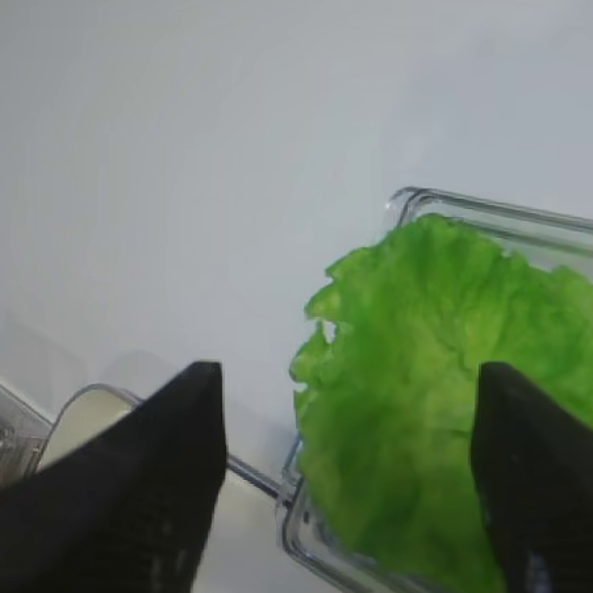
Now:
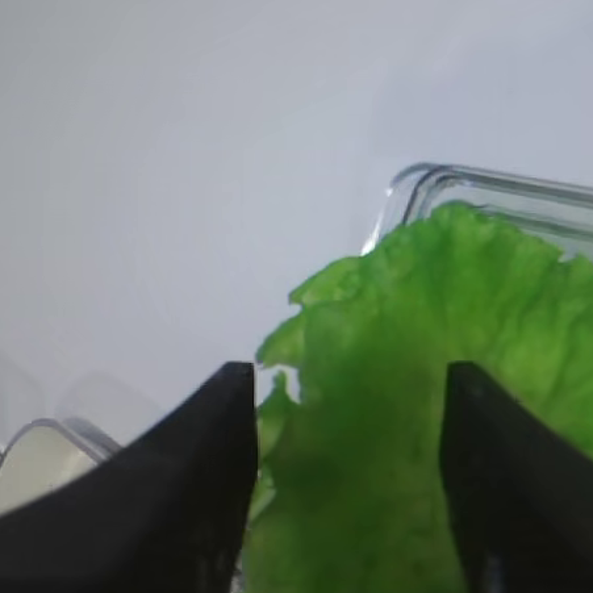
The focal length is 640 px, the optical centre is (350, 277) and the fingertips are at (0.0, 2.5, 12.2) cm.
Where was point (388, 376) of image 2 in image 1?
[392, 323]
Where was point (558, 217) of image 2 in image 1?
[501, 226]
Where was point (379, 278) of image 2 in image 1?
[386, 259]
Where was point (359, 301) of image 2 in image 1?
[373, 275]
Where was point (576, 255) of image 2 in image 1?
[513, 251]
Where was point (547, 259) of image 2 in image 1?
[494, 254]
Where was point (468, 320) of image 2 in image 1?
[442, 293]
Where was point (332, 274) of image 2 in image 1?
[353, 257]
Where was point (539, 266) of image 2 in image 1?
[489, 258]
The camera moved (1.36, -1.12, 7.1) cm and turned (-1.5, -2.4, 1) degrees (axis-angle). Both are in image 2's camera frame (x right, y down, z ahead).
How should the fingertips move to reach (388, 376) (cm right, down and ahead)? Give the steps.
Same point in image 1: (392, 323)
Lens distortion: small
Corrected for the turn = (392, 323) rotated by (1.5, 2.4, -1) degrees = (420, 305)
Parallax in y = 305 − 376 = -71 px
Pixels from centre = 305 − 277 = 28 px
Depth = (focal length × move down − pixels from centre × move ahead) ÷ parallax = (640 × (-1.12) − 28 × 7.1) ÷ (-71) = (-716.8 − 198.8) ÷ (-71) = -915.6 ÷ (-71) = 12.9 cm
Right of the camera = (x − centre x) × depth ÷ focal length = (388 − 350) × 12.9 ÷ 640 = 0.8 cm
Down from the camera = (y − centre y) × depth ÷ focal length = (376 − 277) × 12.9 ÷ 640 = 2.0 cm
From the fingertips = (right, down, depth) − fingertips = (0.8, 2.0, 12.9) − (0.0, 2.5, 12.2) = (0.8, -0.5, 0.7) cm
Would the fingertips close on that exact spot? maybe
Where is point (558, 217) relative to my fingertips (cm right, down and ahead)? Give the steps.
Same point in image 1: (501, 226)
Lens distortion: small
Corrected for the turn = (501, 226) rotated by (1.5, 2.4, -1) degrees = (529, 206)
Parallax in x = 529 − 558 = -29 px
Pixels from centre = 529 − 350 = 179 px
Depth = (focal length × move right − pixels from centre × move ahead) ÷ parallax = (640 × 1.36 − 179 × 7.1) ÷ (-29) = (870.4 − 1270.9) ÷ (-29) = -400.5 ÷ (-29) = 13.8 cm
Right of the camera = (x − centre x) × depth ÷ focal length = (558 − 350) × 13.8 ÷ 640 = 4.5 cm
Down from the camera = (y − centre y) × depth ÷ focal length = (217 − 277) × 13.8 ÷ 640 = -1.3 cm
From the fingertips = (right, down, depth) − fingertips = (4.5, -1.3, 13.8) − (0.0, 2.5, 12.2) = (4.5, -3.8, 1.6) cm
Would the fingertips close on that exact spot? no
